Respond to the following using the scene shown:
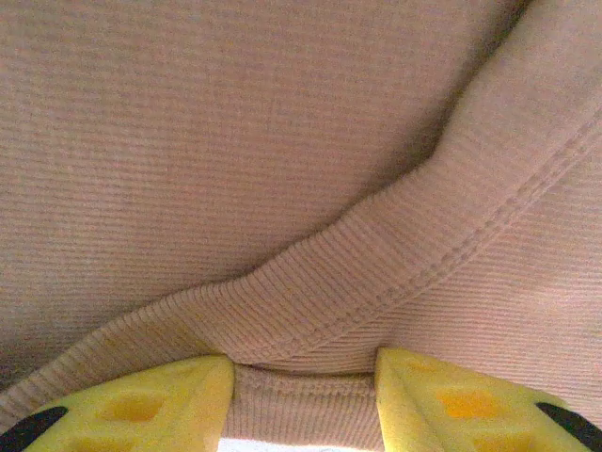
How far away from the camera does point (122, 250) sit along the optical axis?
0.239ft

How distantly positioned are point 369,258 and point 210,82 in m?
0.044

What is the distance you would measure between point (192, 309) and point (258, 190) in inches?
1.16

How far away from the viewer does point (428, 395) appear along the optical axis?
6.6 cm

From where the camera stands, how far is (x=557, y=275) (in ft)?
0.263

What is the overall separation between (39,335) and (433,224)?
87 mm

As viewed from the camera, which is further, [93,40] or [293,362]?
[293,362]

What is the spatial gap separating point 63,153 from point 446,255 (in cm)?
7.3

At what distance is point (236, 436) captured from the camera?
89mm

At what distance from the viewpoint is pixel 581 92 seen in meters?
0.058

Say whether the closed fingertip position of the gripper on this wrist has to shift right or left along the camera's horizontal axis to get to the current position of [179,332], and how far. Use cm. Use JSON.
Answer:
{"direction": "left", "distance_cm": 2.6}

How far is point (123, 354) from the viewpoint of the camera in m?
0.078

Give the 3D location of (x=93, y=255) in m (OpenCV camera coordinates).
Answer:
(-0.040, 0.006, 0.072)

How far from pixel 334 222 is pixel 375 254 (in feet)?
0.034

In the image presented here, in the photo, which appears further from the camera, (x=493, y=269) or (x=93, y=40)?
(x=493, y=269)

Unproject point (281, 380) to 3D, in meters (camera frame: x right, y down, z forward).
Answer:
(-0.003, 0.036, 0.087)

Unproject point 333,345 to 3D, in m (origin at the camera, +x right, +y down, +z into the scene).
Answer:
(0.008, 0.026, 0.082)

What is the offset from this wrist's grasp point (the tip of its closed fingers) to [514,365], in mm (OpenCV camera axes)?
(56, 1, 2)

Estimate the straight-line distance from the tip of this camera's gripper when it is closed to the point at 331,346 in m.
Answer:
0.015

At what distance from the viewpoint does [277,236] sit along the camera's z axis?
75 millimetres

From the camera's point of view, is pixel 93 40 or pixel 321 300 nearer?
pixel 93 40

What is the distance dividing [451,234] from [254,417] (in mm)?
62

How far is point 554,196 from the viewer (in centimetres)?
7.2

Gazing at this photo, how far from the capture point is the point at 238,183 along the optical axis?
0.223 feet
